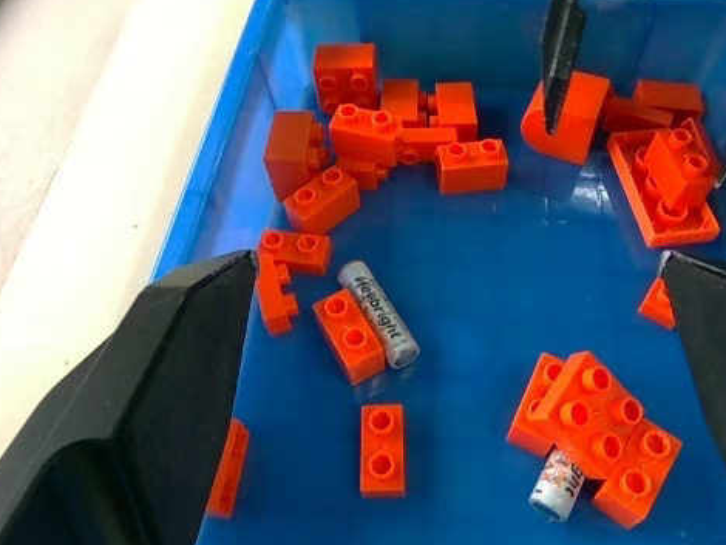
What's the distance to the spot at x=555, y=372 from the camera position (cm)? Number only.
21.0

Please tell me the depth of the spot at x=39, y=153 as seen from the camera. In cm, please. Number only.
31.3

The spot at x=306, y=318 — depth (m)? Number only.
0.250

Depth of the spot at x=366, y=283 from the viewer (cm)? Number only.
24.3

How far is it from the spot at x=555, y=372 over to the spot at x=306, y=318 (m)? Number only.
0.099

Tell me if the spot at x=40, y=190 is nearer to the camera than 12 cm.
No.

